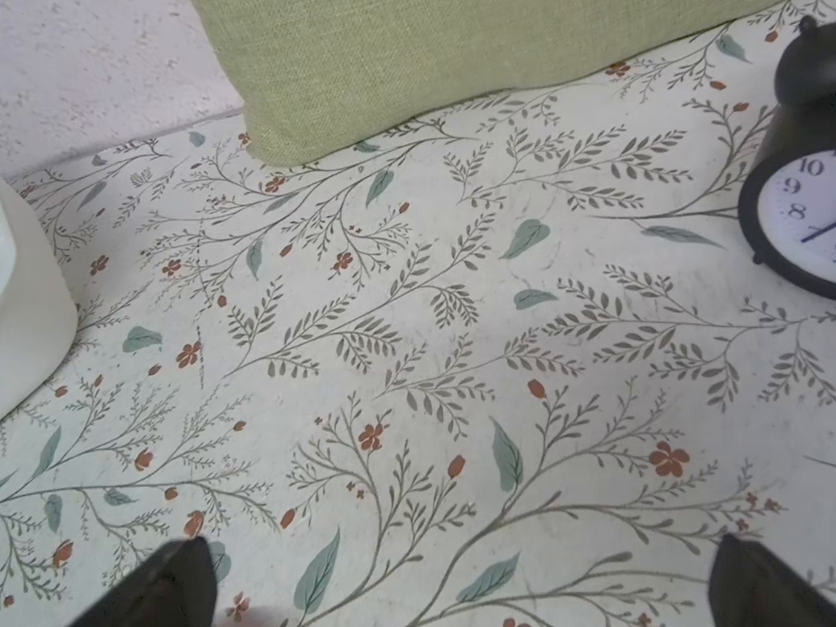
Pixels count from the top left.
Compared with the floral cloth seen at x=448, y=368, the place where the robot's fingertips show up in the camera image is lower.
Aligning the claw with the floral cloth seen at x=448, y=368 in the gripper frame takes 0.3 inches to the left and 3.3 inches down.
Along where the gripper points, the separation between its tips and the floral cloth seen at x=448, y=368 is 6.6 inches.
